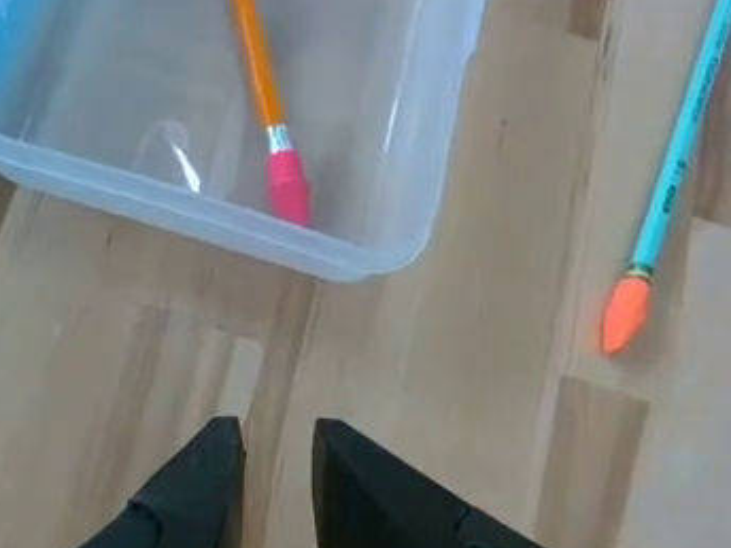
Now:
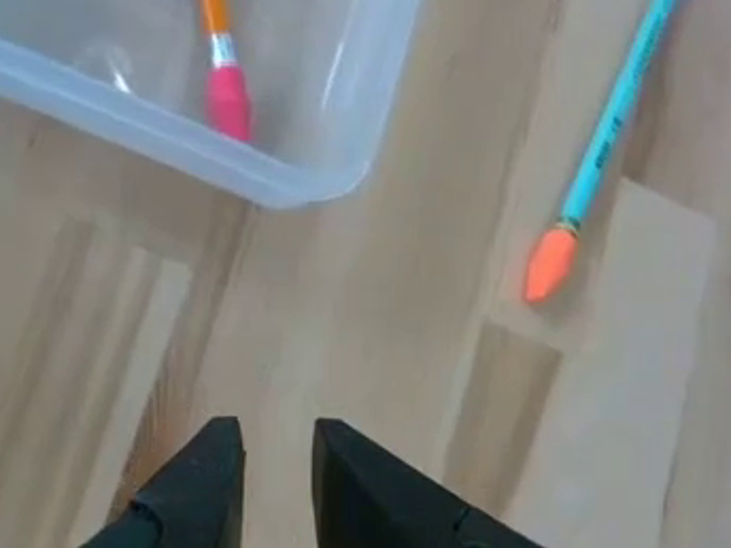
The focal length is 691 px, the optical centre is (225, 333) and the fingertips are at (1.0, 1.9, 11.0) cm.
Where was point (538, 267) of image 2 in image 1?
[613, 318]
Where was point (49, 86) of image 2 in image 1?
[119, 190]
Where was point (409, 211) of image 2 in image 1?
[473, 273]
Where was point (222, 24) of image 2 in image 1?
[276, 114]
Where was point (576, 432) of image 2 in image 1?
[675, 483]
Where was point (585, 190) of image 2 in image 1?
[654, 235]
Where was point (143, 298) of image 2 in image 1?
[220, 375]
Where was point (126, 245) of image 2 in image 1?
[200, 327]
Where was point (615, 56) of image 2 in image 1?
[671, 99]
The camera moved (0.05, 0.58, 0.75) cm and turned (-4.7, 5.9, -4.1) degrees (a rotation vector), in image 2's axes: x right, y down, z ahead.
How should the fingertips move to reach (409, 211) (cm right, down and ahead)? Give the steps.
Match in image 1: (473, 273)
Lens distortion: small
Corrected for the turn = (473, 273) rotated by (4.7, -5.9, 4.1) degrees = (403, 233)
Parallax in y = 233 − 211 = 22 px
Pixels from centre = 233 − 333 = -100 px
Depth = (focal length × move down − pixels from centre × move ahead) ÷ parallax = (691 × 0.58 − (-100) × 0.75) ÷ 22 = (400.78 − (-75)) ÷ 22 = 475.78 ÷ 22 = 21.6 cm
Right of the camera = (x − centre x) × depth ÷ focal length = (409 − 225) × 21.6 ÷ 691 = 5.8 cm
Down from the camera = (y − centre y) × depth ÷ focal length = (211 − 333) × 21.6 ÷ 691 = -3.8 cm
From the fingertips = (right, down, depth) − fingertips = (5.8, -3.8, 21.6) − (1.0, 1.9, 11.0) = (4.8, -5.7, 10.6) cm
Between the fingers? no
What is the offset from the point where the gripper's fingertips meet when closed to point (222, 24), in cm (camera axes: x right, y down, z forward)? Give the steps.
Match in image 1: (276, 114)
Lens distortion: small
Corrected for the turn = (276, 114) rotated by (4.7, -5.9, 4.1) degrees = (223, 53)
Parallax in y = 53 − 24 = 29 px
Pixels from centre = 53 − 333 = -280 px
Depth = (focal length × move down − pixels from centre × move ahead) ÷ parallax = (691 × 0.58 − (-280) × 0.75) ÷ 29 = (400.78 − (-210)) ÷ 29 = 610.78 ÷ 29 = 21.1 cm
Right of the camera = (x − centre x) × depth ÷ focal length = (222 − 225) × 21.1 ÷ 691 = -0.1 cm
Down from the camera = (y − centre y) × depth ÷ focal length = (24 − 333) × 21.1 ÷ 691 = -9.4 cm
From the fingertips = (right, down, depth) − fingertips = (-0.1, -9.4, 21.1) − (1.0, 1.9, 11.0) = (-1.1, -11.3, 10.1) cm
Between the fingers? no
